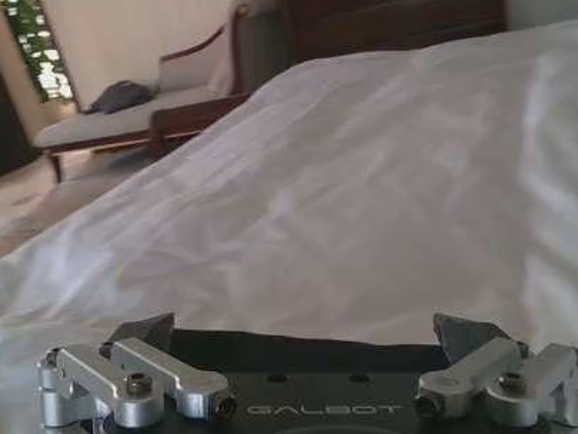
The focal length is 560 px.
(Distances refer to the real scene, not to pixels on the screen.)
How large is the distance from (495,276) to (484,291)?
21mm

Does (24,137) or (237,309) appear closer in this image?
(237,309)

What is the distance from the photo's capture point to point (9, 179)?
4.487m

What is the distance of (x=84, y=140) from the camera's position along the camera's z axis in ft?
11.834

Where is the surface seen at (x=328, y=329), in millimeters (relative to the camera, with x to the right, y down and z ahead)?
(31, 87, 438)

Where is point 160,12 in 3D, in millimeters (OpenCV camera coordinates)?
(-901, -1440, 3849)

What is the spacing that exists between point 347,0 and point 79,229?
252.1 centimetres

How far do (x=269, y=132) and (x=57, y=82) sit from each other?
455.5cm

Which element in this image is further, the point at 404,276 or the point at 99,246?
the point at 99,246

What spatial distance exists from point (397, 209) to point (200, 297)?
0.214 meters

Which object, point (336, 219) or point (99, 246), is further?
point (99, 246)

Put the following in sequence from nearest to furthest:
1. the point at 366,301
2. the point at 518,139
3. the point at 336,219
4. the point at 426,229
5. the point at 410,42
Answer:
the point at 366,301
the point at 426,229
the point at 336,219
the point at 518,139
the point at 410,42

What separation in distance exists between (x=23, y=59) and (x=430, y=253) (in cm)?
527.1

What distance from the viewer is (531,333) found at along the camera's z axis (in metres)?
0.381

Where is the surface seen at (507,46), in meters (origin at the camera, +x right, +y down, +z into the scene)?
(0.478, -0.374, 1.215)

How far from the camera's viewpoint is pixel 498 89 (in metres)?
0.883

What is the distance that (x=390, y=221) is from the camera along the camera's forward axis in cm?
54.7

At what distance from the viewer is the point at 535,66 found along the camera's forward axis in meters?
0.972

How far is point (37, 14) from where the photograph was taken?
4345mm

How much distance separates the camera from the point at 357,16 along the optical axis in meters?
2.939

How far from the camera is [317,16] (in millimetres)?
3016

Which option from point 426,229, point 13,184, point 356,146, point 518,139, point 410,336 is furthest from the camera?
point 13,184

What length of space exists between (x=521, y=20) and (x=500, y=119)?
2724 millimetres
